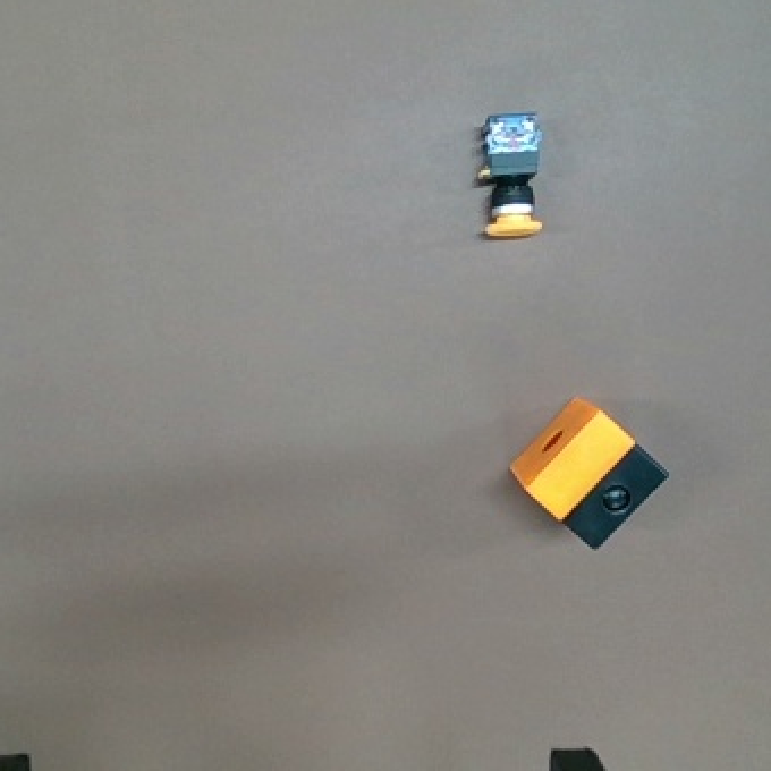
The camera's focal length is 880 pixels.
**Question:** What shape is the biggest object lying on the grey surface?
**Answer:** It is shaped like a box with straight edges.

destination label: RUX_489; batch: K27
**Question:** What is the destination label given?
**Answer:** The destination label is RUX_489.

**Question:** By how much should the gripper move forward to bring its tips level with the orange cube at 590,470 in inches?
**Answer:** 16.2

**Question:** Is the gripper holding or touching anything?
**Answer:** No, the gripper isn't holding or touching anything in view.

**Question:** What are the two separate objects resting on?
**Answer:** A plain grey surface

